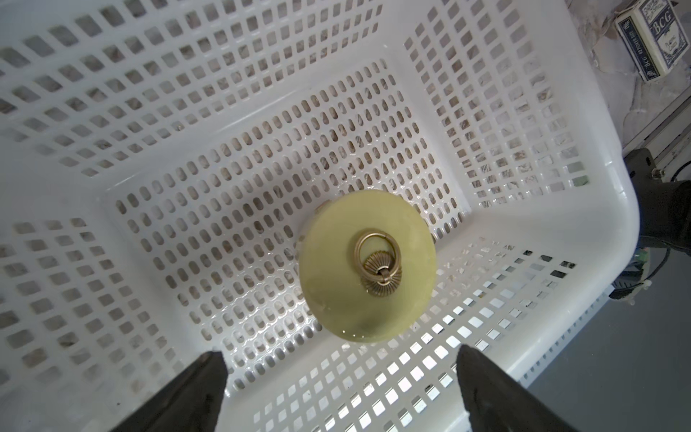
Relative to the camera, the spot at [590, 43] is deeper than the spot at [418, 342] by 0.117m.
The distance from the camera to the spot at [382, 22] comes out to 0.201m.
A straight line from the spot at [418, 342] to the spot at [400, 42] would be 0.239m long.
